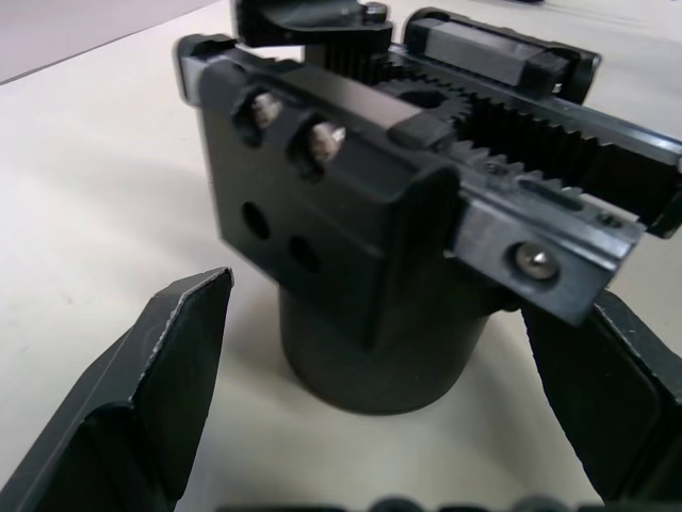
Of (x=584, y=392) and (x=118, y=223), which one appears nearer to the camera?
(x=584, y=392)

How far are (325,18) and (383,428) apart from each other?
8.1cm

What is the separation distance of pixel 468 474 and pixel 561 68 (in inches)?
3.02

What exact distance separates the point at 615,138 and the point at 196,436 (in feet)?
0.277

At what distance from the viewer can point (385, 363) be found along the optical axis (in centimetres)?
7.7

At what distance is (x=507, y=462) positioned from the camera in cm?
8.6

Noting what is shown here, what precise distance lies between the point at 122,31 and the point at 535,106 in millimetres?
263

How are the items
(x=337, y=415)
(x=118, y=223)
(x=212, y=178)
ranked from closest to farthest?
(x=212, y=178), (x=337, y=415), (x=118, y=223)

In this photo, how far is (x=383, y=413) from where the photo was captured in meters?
0.092

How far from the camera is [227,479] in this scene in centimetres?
8.1

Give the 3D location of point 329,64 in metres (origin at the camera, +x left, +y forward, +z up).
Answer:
(0.002, 0.078, 0.034)

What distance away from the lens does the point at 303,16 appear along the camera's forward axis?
0.071 metres

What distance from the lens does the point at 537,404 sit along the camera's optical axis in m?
0.095

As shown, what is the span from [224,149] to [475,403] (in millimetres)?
76

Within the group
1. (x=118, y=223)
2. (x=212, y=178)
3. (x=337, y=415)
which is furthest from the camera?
(x=118, y=223)

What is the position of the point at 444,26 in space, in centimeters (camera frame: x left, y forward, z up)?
(-1.9, 7.6, 4.1)

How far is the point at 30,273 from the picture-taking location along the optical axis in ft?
0.367

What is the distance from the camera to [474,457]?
0.284 feet

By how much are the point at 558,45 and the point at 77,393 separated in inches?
3.66

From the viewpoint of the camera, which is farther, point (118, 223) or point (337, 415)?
point (118, 223)

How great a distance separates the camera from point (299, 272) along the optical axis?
0.208 feet

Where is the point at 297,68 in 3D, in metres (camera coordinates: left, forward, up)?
(0.006, 0.062, 0.027)

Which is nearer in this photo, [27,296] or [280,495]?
[280,495]
